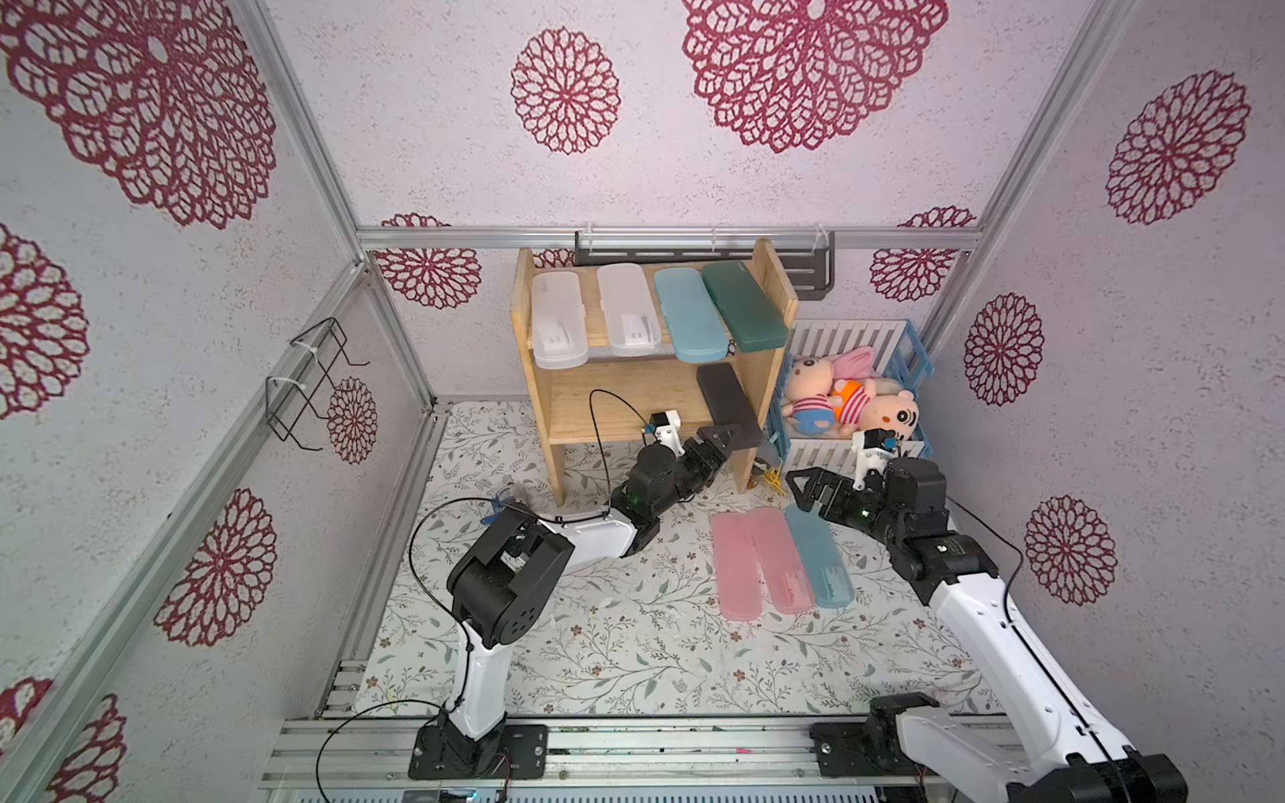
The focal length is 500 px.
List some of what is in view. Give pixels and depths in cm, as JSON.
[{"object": "black pencil case", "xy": [736, 424], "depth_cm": 83.7}, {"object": "teal pencil case on top", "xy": [698, 335], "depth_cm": 70.3}, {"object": "dark green pencil case", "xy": [753, 324], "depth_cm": 71.3}, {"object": "wooden two-tier shelf", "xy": [767, 265], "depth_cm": 77.3}, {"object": "pink plush doll", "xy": [813, 401], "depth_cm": 105.4}]
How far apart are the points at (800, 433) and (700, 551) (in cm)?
34.9
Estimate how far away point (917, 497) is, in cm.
57.8
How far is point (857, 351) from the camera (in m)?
1.140
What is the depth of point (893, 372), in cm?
117.3
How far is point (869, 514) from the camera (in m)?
0.662
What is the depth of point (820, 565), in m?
0.942
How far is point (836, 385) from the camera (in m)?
1.077
